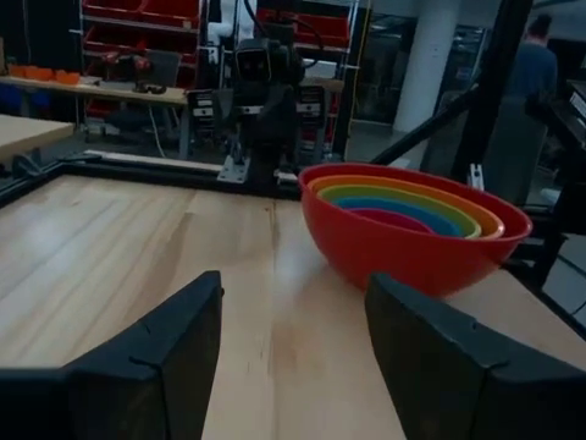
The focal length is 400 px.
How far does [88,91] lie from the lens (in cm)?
254.3

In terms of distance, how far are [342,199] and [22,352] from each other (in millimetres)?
392

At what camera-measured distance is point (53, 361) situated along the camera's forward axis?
0.297m

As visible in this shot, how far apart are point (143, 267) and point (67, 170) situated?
374 millimetres

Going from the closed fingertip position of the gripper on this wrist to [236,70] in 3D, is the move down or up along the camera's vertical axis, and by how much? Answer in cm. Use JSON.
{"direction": "up", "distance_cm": 22.2}

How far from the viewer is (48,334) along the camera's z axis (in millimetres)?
322

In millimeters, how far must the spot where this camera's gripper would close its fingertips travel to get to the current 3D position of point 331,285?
367

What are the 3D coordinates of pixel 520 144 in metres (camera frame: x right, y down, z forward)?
(0.976, -0.323, 1.763)

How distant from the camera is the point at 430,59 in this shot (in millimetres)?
4724

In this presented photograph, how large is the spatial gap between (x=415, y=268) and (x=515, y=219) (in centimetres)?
15.5

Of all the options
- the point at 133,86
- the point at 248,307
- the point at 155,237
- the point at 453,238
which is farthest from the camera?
the point at 133,86

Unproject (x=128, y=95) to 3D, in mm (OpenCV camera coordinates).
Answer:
(-1103, -831, 2578)

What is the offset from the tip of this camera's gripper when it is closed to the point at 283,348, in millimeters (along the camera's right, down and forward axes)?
(-11, 96, 244)

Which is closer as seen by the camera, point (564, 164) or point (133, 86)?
point (564, 164)

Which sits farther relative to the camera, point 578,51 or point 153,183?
point 578,51

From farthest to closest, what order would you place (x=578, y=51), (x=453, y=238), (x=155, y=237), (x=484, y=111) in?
(x=578, y=51), (x=484, y=111), (x=155, y=237), (x=453, y=238)

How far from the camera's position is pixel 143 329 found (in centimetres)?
6.8

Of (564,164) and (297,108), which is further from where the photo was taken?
(564,164)

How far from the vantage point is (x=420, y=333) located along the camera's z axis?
0.258 feet

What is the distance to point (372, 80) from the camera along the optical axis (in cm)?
478.0

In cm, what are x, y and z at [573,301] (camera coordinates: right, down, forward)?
(148.0, 43.1, 217.6)

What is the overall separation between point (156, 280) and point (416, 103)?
5.000 m

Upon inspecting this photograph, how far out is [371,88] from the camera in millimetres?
4812

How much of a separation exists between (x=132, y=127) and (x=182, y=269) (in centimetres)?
341.0

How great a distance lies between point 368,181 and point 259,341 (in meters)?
0.299

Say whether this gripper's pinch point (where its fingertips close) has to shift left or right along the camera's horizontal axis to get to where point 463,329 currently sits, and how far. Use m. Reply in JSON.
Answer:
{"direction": "right", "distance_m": 0.028}

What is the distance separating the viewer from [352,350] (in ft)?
1.205
